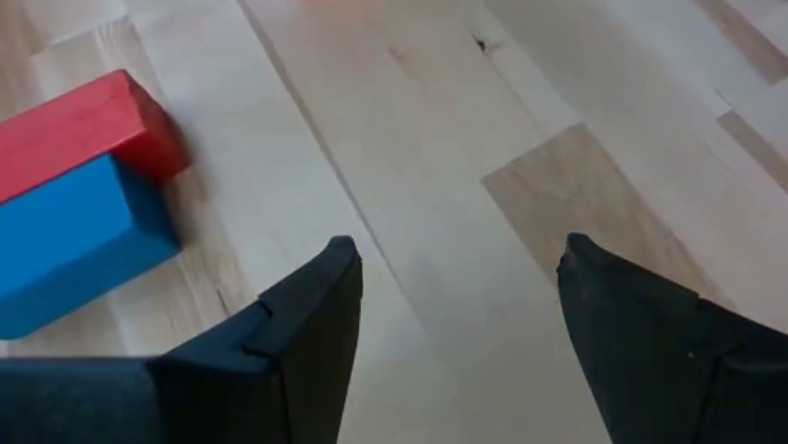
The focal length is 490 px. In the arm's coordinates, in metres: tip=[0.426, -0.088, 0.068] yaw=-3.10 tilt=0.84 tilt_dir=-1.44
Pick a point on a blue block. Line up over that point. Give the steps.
Blue block: at (44, 252)
Where the gripper would land: (463, 316)
Error right in the picture ≈ -0.120 m
Error up in the picture ≈ 0.013 m
Picture right, in the arm's axes = (cos(yaw), sin(yaw)) = (cos(-3.10), sin(-3.10)) = (-0.999, -0.042)
Picture up, in the arm's axes = (-sin(yaw), cos(yaw)) = (0.042, -0.999)
Move = error right * picture right + error up * picture up = -0.120 * (-0.999, -0.042) + 0.013 * (0.042, -0.999) = (0.120, -0.008) m
Target = tip + move = (0.426, -0.088) + (0.120, -0.008) = (0.546, -0.096) m
Length of the move = sqrt(0.120^2 + (-0.008)^2) = 0.120 m
Already lined up (within 0.02 m)? 0.120 >= 0.02, so no
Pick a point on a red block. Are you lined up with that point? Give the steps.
Red block: at (104, 118)
Where the gripper would land: (463, 316)
Error right in the picture ≈ -0.112 m
Error up in the picture ≈ 0.057 m
Picture right, in the arm's axes = (cos(yaw), sin(yaw)) = (cos(-3.10), sin(-3.10)) = (-0.999, -0.042)
Picture up, in the arm's axes = (-sin(yaw), cos(yaw)) = (0.042, -0.999)
Move = error right * picture right + error up * picture up = -0.112 * (-0.999, -0.042) + 0.057 * (0.042, -0.999) = (0.114, -0.052) m
Target = tip + move = (0.426, -0.088) + (0.114, -0.052) = (0.540, -0.140) m
Length of the move = sqrt(0.114^2 + (-0.052)^2) = 0.125 m
Lined up (within 0.02 m)? 0.125 >= 0.02, so no
